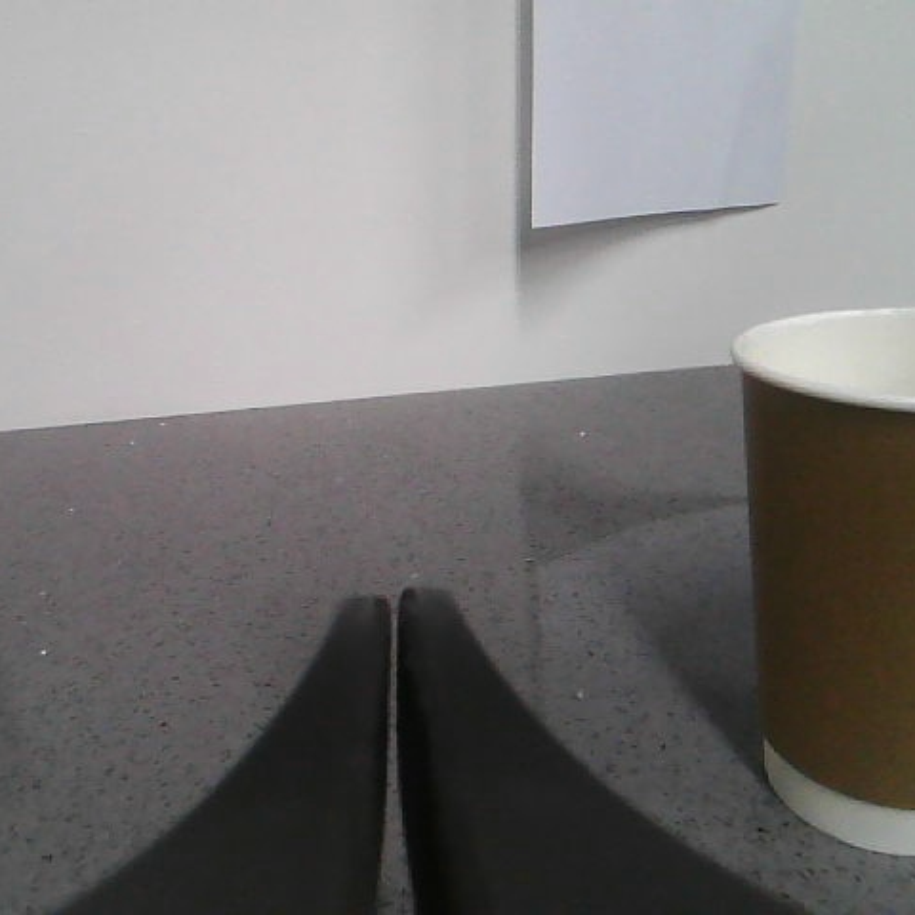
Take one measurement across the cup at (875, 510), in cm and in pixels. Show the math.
True size ≈ 14.7 cm
Edge pixels: (875, 311), (875, 849)
Size in pixels = 849 − 311 = 538 px
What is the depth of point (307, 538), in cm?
44.1
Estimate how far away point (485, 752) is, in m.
0.08
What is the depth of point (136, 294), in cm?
63.3
